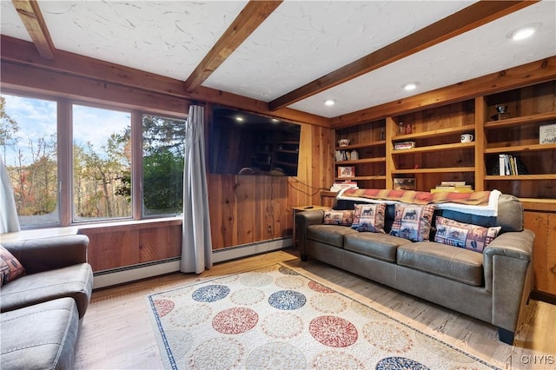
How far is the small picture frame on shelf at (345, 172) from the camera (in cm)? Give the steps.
Endpoints: (337, 172), (355, 172)
Actual span ≈ 33.1 cm
Span in pixels = 355 − 337 = 18 px
Focal length ≈ 240 px
Depth = focal length × actual span ÷ span in pixels = 240 × 33.1 ÷ 18 = 441.3 cm
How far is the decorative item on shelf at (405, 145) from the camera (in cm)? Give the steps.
Endpoints: (393, 146), (415, 144)
Actual span ≈ 32.7 cm
Span in pixels = √((415 − 393)² + (146 − 144)²) = 22 px
Depth = focal length × actual span ÷ span in pixels = 240 × 32.7 ÷ 22 = 356.7 cm
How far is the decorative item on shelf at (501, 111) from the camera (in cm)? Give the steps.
Endpoints: (491, 116), (509, 116)
Actual span ≈ 21.2 cm
Span in pixels = 509 − 491 = 18 px
Depth = focal length × actual span ÷ span in pixels = 240 × 21.2 ÷ 18 = 282.7 cm
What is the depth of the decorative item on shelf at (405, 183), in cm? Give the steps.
Endpoints: (393, 183), (415, 183)
Actual span ≈ 35.3 cm
Span in pixels = 415 − 393 = 22 px
Depth = focal length × actual span ÷ span in pixels = 240 × 35.3 ÷ 22 = 385.1 cm
